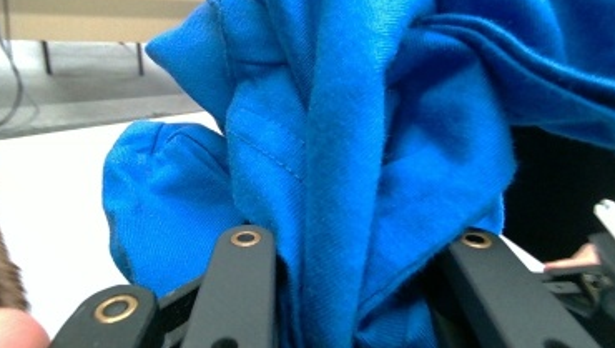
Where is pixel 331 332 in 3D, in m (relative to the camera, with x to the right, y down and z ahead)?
(0.005, 0.031, 0.071)

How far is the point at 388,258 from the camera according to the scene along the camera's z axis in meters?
0.075

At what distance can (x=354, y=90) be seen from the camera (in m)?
0.072

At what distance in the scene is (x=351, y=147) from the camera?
72 millimetres

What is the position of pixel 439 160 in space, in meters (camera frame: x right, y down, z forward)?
(0.029, -0.003, 0.079)

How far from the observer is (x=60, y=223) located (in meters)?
0.290

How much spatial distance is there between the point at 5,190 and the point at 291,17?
1.100 feet

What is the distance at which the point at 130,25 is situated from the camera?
1.326 meters

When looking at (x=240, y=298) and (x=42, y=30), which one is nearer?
(x=240, y=298)

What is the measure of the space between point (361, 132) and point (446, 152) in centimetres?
2.1

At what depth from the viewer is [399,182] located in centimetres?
7.9

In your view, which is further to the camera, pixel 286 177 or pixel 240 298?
pixel 286 177

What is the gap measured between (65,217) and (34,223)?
22 mm

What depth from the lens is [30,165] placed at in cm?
33.0

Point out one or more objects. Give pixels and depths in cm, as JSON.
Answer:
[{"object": "blue cloth", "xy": [364, 145], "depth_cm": 7.2}]

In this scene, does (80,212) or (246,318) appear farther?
(80,212)

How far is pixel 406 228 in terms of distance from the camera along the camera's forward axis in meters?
0.076

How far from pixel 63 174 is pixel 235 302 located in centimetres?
35.2
